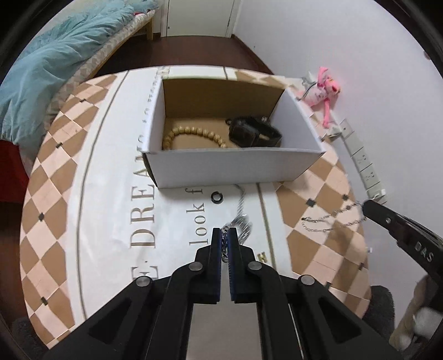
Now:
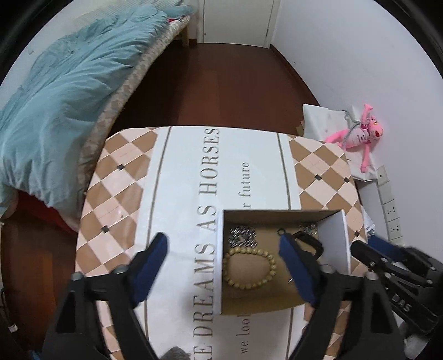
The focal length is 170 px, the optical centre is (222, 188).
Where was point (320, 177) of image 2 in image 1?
hidden
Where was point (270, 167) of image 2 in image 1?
hidden
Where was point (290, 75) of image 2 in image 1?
[250, 58]
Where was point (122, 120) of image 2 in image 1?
hidden
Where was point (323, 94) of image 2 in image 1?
[281, 69]
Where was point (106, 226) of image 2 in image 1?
[60, 143]
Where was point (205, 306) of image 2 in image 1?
[145, 199]
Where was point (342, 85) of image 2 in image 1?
[298, 57]
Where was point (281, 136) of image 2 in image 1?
[228, 68]
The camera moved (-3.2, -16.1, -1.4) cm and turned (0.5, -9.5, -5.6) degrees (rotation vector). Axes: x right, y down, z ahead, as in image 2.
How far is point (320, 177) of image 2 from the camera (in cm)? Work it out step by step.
Match in image 1: hidden, so can't triangulate
Depth ≈ 29.8 cm
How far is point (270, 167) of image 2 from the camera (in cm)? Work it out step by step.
Match in image 1: hidden, so can't triangulate
Depth ≈ 29.8 cm
